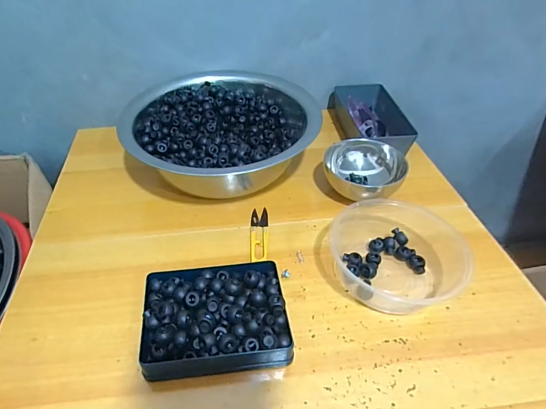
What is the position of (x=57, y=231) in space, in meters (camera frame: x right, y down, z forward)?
(-0.296, 0.037, 0.489)

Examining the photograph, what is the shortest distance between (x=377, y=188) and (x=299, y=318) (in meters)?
0.215

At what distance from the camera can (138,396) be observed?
0.340 metres

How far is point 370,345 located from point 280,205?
222 mm

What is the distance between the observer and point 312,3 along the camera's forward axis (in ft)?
2.002

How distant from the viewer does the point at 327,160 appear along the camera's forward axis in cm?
53.9

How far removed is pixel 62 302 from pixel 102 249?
0.280 ft

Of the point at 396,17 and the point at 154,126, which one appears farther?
the point at 396,17

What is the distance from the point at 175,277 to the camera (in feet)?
1.312

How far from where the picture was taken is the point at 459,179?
0.931 meters

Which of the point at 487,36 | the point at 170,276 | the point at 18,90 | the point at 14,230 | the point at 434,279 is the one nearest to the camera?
the point at 170,276

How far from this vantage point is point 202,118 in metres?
0.559

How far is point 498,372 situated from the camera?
38.0cm

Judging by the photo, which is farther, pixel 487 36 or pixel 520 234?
pixel 520 234

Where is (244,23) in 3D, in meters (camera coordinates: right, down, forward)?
(-0.048, -0.303, 0.623)

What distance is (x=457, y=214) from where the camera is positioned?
54.0 centimetres

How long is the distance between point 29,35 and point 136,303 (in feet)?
1.516

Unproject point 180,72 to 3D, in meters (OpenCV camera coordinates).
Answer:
(-0.166, -0.234, 0.652)

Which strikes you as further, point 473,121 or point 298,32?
point 473,121

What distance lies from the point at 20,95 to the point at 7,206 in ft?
0.743

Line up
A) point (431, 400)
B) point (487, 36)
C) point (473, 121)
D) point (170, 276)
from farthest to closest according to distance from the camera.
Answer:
1. point (473, 121)
2. point (487, 36)
3. point (170, 276)
4. point (431, 400)

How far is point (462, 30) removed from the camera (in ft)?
2.235

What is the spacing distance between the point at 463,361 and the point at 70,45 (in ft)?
2.214
